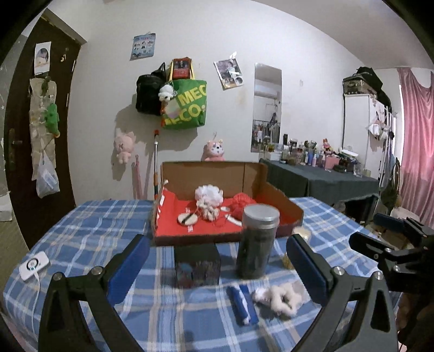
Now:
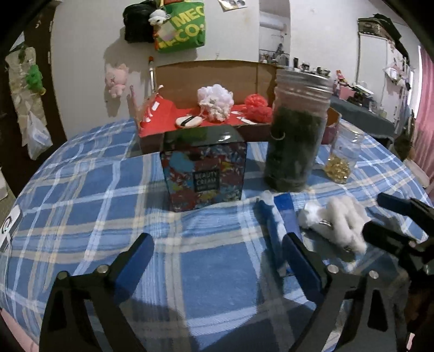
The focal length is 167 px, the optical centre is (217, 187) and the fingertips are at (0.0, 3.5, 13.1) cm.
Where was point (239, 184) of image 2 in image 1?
[217, 277]
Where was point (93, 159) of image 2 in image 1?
[116, 239]
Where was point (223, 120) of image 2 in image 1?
[213, 220]
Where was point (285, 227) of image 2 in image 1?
[246, 300]
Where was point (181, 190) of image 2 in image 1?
[184, 278]
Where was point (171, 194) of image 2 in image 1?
[178, 280]
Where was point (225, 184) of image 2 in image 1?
[209, 277]
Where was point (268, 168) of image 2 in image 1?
[237, 266]
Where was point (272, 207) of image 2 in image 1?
[238, 290]
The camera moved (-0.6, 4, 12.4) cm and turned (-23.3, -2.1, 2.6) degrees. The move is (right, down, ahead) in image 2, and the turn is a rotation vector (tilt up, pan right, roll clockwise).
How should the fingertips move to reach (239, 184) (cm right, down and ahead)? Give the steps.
In image 1: (217, 277)
Lens distortion: too large to triangulate
Depth ≈ 15.2 cm
Right of the camera = (x − centre x) × depth / focal length = (239 − 217) × 15.2 / 167 = 2.0 cm
Down from the camera = (y − centre y) × depth / focal length = (184 − 187) × 15.2 / 167 = -0.3 cm
From the fingertips = (right, down, depth) − fingertips = (2.0, -0.3, 15.2) − (0.0, 3.5, 13.1) = (2.0, -3.8, 2.1) cm
Between the fingers? no
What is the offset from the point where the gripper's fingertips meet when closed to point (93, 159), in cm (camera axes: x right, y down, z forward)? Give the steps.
In image 1: (116, 239)
Lens distortion: too large to triangulate
Depth ≈ 23.2 cm
Right of the camera ≈ -21.8 cm
Down from the camera ≈ -5.0 cm
From the fingertips = (right, down, depth) − fingertips = (-21.8, -5.0, 23.2) − (0.0, 3.5, 13.1) = (-21.8, -8.5, 10.1) cm
Between the fingers? no
